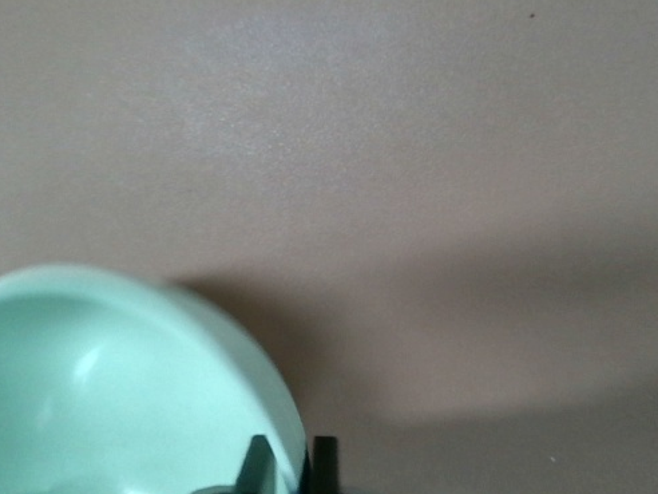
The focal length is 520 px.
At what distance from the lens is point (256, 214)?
196 mm

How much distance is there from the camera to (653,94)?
16.6 cm

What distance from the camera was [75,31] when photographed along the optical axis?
0.203 m

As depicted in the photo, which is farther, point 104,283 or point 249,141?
point 249,141

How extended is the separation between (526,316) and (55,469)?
184 mm

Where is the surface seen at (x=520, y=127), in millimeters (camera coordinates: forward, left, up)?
(175, -64, 40)

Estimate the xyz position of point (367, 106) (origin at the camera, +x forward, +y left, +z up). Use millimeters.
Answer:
(184, -13, 49)

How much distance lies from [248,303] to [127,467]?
79mm

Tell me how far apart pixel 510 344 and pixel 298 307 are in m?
0.078

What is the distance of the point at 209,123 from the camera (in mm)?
196

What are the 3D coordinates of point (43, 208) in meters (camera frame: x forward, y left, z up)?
(0.215, 0.118, 0.016)

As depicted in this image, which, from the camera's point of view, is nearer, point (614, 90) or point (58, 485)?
point (614, 90)

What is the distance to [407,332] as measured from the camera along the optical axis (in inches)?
7.46

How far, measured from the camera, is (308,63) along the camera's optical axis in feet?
0.612

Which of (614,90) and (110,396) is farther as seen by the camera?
(110,396)

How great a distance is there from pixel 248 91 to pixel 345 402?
12.2cm

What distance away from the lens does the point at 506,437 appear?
7.33 inches

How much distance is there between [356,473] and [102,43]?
193mm

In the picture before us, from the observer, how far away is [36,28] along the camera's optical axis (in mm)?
207

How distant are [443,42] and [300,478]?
0.476ft

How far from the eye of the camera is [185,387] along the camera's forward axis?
0.622 ft
